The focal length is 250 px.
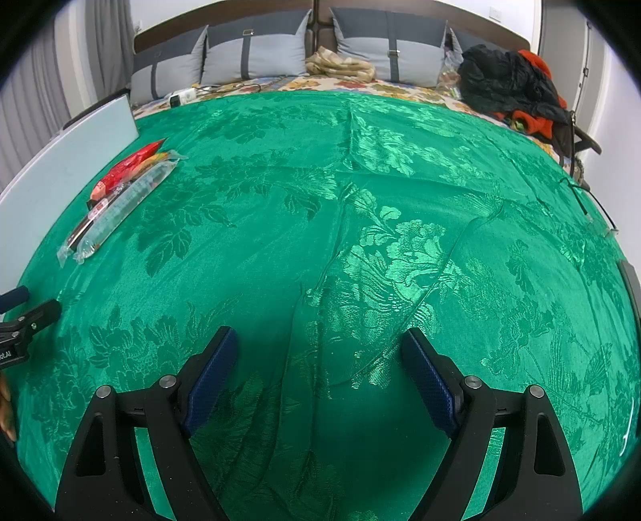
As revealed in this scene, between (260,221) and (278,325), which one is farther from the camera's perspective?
(260,221)

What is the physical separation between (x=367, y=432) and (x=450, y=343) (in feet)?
0.215

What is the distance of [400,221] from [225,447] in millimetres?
179

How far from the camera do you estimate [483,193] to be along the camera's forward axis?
20.3cm

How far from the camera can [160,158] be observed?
0.231 meters

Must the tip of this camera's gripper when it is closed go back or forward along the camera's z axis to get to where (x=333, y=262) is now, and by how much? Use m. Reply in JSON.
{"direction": "forward", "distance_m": 0.023}

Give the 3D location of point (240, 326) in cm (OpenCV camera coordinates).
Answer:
(-4.1, 3.2, 12.6)

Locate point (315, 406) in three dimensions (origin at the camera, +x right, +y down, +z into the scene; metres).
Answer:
(-0.001, 0.065, 0.101)

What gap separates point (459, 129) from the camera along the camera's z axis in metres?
0.324

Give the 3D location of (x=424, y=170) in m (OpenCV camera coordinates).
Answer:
(0.110, -0.097, 0.222)

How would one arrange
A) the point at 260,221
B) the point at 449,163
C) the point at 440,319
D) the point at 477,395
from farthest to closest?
1. the point at 449,163
2. the point at 260,221
3. the point at 440,319
4. the point at 477,395

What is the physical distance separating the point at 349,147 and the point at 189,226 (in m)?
0.183

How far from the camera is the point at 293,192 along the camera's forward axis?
7.71 inches

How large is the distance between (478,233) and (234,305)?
18.5cm

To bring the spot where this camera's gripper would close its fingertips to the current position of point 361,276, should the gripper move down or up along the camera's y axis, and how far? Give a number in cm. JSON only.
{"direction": "up", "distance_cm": 3.0}

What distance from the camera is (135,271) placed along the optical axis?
15.0cm

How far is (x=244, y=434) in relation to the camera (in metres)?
0.092

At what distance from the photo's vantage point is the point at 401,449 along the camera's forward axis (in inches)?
3.38

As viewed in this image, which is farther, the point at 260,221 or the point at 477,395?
the point at 260,221

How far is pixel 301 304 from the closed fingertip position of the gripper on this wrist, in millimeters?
19

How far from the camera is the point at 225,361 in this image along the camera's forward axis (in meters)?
0.097

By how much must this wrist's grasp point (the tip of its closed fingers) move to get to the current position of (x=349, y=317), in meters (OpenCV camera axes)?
(0.016, -0.009, 0.000)

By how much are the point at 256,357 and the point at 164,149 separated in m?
0.334

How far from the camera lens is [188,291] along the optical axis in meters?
0.139

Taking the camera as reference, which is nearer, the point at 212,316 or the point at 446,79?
the point at 212,316

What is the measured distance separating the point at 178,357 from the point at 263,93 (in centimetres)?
52.3

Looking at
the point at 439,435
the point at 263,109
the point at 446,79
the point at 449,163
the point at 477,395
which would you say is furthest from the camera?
the point at 446,79
